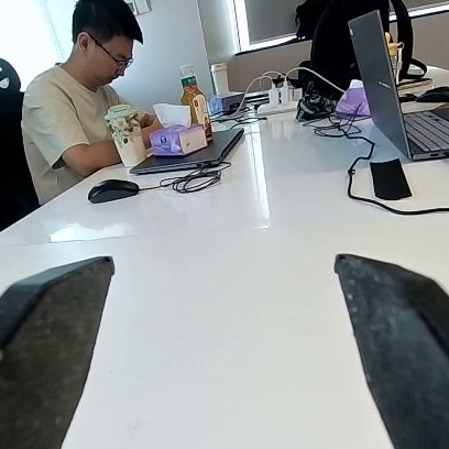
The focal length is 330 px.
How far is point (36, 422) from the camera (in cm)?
6.5
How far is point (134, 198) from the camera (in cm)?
68.1
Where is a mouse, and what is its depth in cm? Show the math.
Location: (111, 189)
Endpoints: (88, 194), (137, 184)
Size in the image = √((137 − 88)² + (194 − 184)²) = 50 px
Actual size ≈ 9.9 cm
Depth = focal length × actual size ÷ size in the image = 330 × 9.9 ÷ 50 = 65.3 cm
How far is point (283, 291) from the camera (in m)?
0.333
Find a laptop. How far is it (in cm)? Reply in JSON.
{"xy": [214, 154], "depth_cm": 79.3}
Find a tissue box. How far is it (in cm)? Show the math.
Location: (179, 140)
Endpoints: (151, 140), (206, 140)
Size in the image = 206 − 151 = 55 px
Actual size ≈ 13.9 cm
Depth = focal length × actual size ÷ size in the image = 330 × 13.9 ÷ 55 = 83.4 cm
